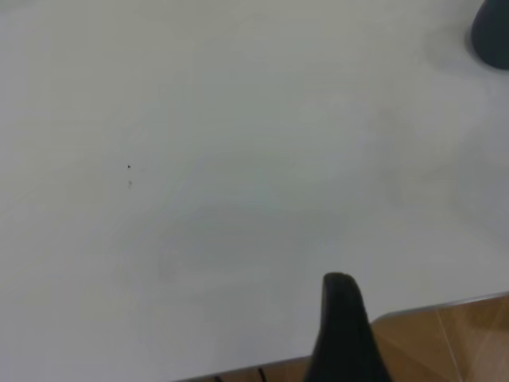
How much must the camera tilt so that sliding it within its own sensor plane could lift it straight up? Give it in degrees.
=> About 63 degrees.
